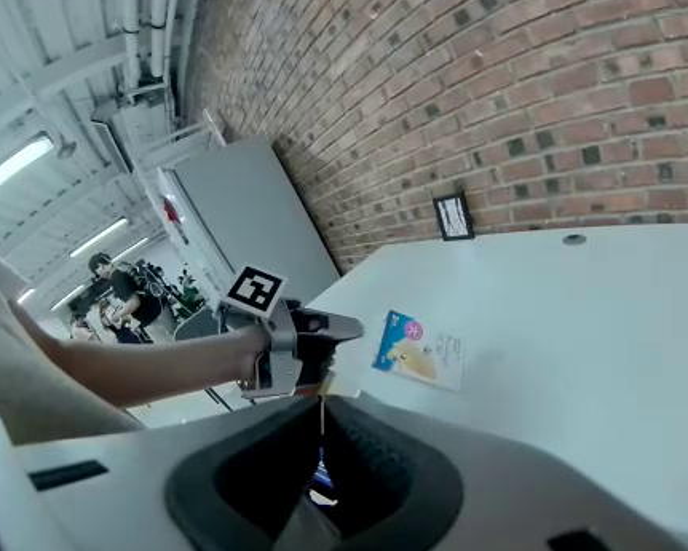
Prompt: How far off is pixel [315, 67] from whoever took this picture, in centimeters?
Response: Around 77.2 cm.

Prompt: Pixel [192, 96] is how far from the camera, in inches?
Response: It's 61.8 in away.

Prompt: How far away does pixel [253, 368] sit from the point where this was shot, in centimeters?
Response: Looks like 25.2 cm.

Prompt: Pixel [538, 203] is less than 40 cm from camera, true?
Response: no

